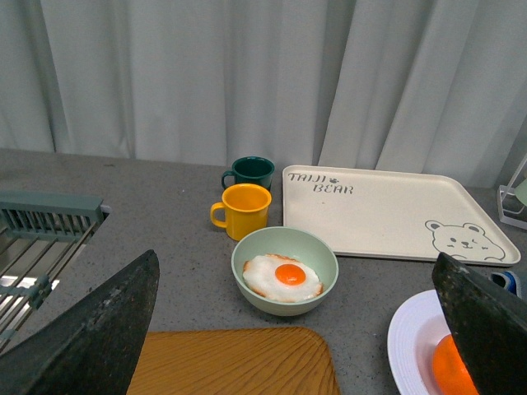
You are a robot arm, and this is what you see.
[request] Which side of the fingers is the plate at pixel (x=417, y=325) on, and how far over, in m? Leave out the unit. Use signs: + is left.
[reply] -0.173
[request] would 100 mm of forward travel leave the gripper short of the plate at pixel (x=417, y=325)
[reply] Yep
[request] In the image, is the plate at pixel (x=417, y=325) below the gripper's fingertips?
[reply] Yep
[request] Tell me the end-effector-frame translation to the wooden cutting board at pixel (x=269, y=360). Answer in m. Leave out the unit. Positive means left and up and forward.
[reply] [0.003, -0.258, 0.142]
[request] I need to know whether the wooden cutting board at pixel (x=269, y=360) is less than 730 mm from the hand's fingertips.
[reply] Yep
